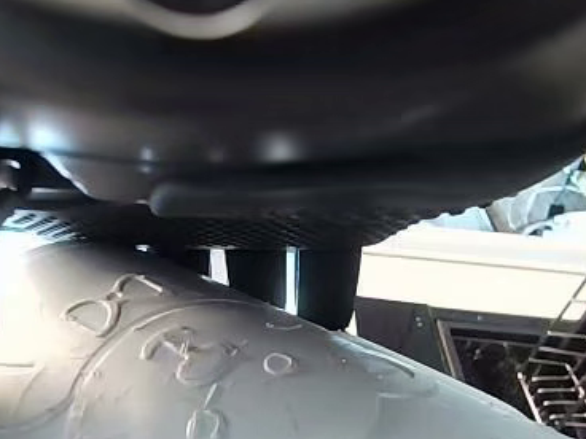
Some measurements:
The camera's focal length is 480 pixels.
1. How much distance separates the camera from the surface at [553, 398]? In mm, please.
Approximately 513 mm.
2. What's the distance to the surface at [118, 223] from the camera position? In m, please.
Roughly 0.095 m from the viewpoint.
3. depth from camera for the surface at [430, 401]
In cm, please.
Roughly 7.8 cm from the viewpoint.
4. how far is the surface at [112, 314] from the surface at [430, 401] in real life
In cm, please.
Looks like 5.9 cm.
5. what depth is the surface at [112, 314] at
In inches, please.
The camera is 3.4 in from the surface at [112, 314].
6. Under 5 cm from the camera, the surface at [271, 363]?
no
